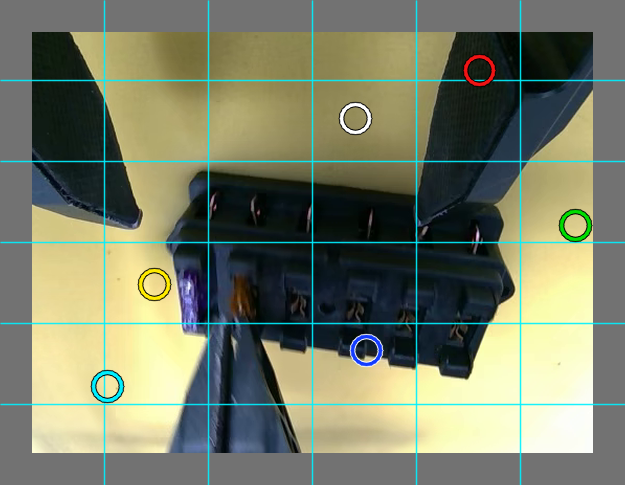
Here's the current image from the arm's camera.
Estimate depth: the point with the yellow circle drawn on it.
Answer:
approximately 149 millimeters
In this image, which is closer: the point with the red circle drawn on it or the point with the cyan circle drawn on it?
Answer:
the point with the red circle drawn on it
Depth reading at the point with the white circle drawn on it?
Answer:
approximately 111 millimeters
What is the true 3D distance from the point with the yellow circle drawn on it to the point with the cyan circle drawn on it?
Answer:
approximately 73 millimeters
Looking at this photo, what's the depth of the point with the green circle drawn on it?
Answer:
approximately 124 millimeters
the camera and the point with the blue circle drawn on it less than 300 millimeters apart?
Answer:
yep
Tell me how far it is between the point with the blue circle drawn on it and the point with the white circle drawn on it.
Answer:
approximately 65 millimeters
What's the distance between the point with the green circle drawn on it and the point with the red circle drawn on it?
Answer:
approximately 82 millimeters
